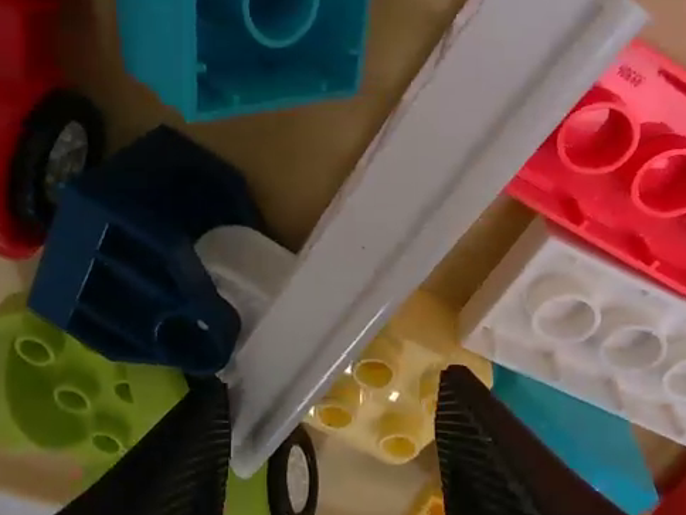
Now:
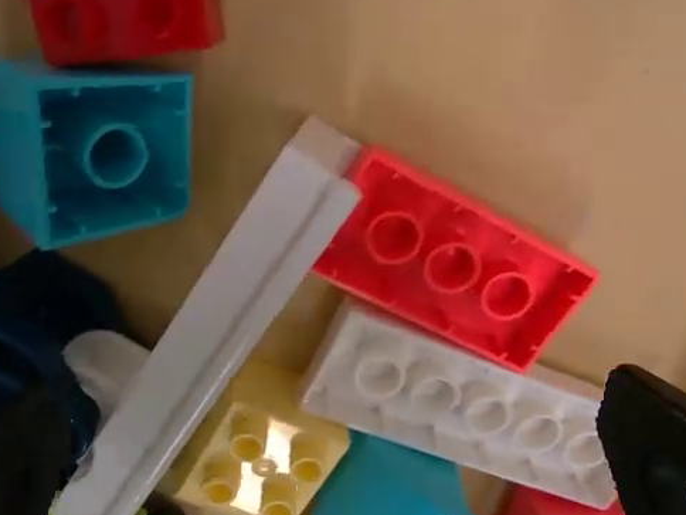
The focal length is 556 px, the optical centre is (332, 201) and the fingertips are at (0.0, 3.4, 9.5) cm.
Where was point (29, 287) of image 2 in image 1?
[156, 170]
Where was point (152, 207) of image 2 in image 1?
[315, 80]
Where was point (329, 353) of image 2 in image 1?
[512, 285]
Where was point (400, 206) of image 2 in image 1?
[614, 96]
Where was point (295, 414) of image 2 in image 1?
[451, 349]
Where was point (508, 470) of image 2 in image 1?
out of view
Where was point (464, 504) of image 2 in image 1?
[640, 468]
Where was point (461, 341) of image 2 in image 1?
[667, 280]
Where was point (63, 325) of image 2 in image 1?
[192, 218]
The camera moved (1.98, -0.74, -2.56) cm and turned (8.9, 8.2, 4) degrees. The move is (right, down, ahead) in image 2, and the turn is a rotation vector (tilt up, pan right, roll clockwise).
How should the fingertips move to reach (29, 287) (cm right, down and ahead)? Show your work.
In image 1: (156, 170)
Lens distortion: small, but there's too little parallax to triangulate reliably
Estimated depth ≈ 12.4 cm
Right of the camera = (x − centre x) × depth ÷ focal length = (29 − 332) × 12.4 ÷ 556 = -6.8 cm
Down from the camera = (y − centre y) × depth ÷ focal length = (287 − 201) × 12.4 ÷ 556 = 1.9 cm
Offset = (right, down, depth) − fingertips = (-6.8, 1.9, 12.4) − (0.0, 3.4, 9.5) = (-6.8, -1.5, 2.9) cm
If I closed now, would that point be between the fingertips? no
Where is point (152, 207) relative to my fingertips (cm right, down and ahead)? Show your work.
In image 1: (315, 80)
Lens distortion: small
Corrected for the turn = (315, 80) rotated by (-8.9, -8.2, -4) degrees = (230, 171)
Disparity in x = 230 − 152 = 78 px
Pixels from centre = 230 − 332 = -102 px
Depth = (focal length × move right − pixels from centre × move ahead) ÷ disparity = (556 × 1.98 − (-102) × (-2.56)) ÷ 78 = (1100.88 − 261.12) ÷ 78 = 839.76 ÷ 78 = 10.8 cm
Right of the camera = (x − centre x) × depth ÷ focal length = (152 − 332) × 10.8 ÷ 556 = -3.5 cm
Down from the camera = (y − centre y) × depth ÷ focal length = (207 − 201) × 10.8 ÷ 556 = 0.1 cm
Offset = (right, down, depth) − fingertips = (-3.5, 0.1, 10.8) − (0.0, 3.4, 9.5) = (-3.5, -3.3, 1.3) cm
If I closed now, would that point be between the fingertips? no
